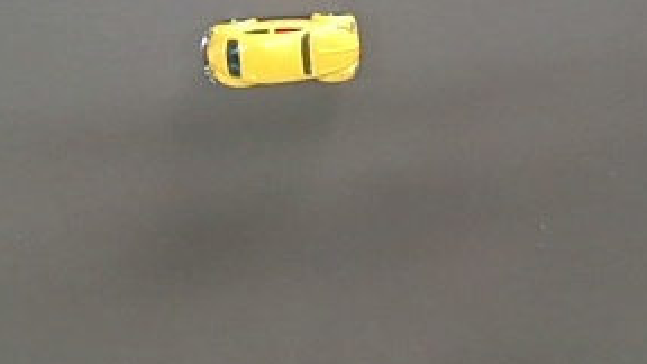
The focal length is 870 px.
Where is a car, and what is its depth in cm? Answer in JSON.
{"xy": [281, 48], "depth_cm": 58.9}
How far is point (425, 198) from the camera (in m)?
0.650
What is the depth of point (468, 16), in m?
0.621
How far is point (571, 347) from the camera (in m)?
0.680
